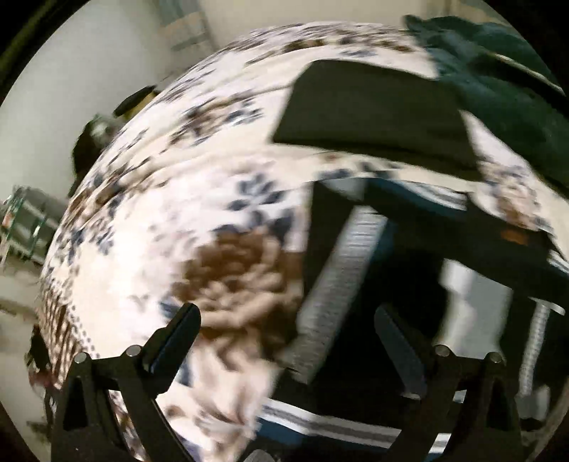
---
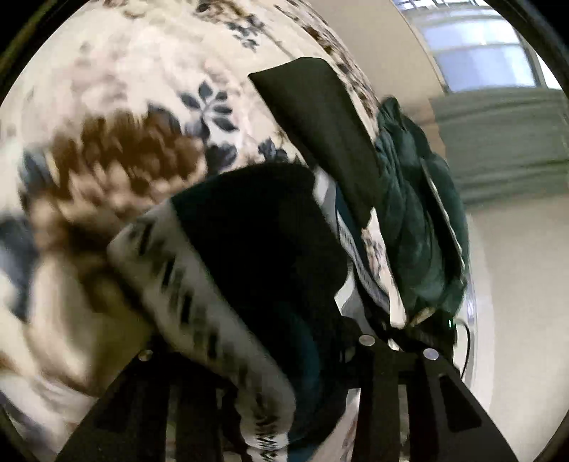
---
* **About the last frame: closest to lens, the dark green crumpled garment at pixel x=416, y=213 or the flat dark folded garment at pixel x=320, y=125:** the flat dark folded garment
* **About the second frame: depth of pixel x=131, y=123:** 11.1 centimeters
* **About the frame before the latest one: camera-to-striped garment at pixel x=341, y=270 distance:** 18.7 centimeters
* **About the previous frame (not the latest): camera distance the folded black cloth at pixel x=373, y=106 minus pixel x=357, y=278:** 5.9 centimeters
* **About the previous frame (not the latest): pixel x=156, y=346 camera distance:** 6.9 centimeters
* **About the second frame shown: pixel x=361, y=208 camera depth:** 34.4 centimeters
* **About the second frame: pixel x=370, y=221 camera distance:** 45.3 centimeters
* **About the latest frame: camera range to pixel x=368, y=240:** 41.8 centimeters
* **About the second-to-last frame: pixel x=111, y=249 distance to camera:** 26.7 centimeters
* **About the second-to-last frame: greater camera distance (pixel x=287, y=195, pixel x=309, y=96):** pixel x=309, y=96
